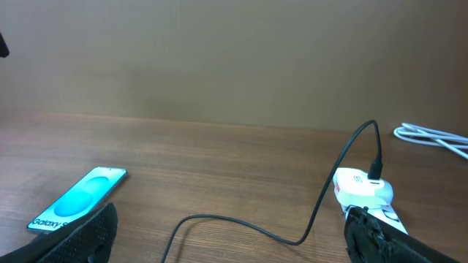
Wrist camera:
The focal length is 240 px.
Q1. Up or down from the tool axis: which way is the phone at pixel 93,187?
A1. down

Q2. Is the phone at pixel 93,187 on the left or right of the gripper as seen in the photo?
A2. left

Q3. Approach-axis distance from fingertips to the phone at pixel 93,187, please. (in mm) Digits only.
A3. 239

